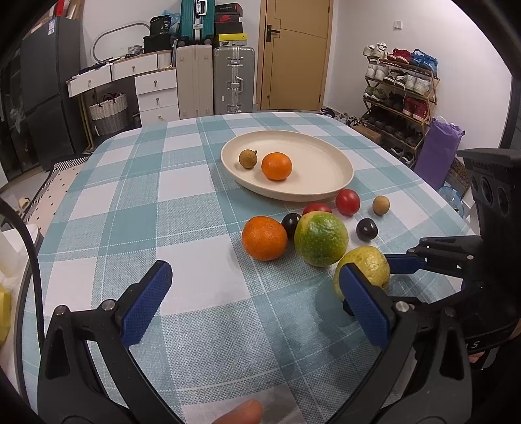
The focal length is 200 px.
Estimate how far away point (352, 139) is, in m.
0.446
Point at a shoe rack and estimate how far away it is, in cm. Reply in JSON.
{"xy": [400, 98], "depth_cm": 132.9}
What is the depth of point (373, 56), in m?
1.316
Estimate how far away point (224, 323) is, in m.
0.134
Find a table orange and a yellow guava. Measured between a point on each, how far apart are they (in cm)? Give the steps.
Table orange: pixel (264, 237), depth ≈ 16.3 cm
Yellow guava: pixel (367, 261), depth ≈ 12.7 cm
Offset in the image plane ≈ 7.7 cm
Depth offset = 16.3 − 12.7 = 3.6 cm
Straight-line distance = √(offset in the image plane² + depth offset²) = √(7.7² + 3.6²) = 8.5 cm
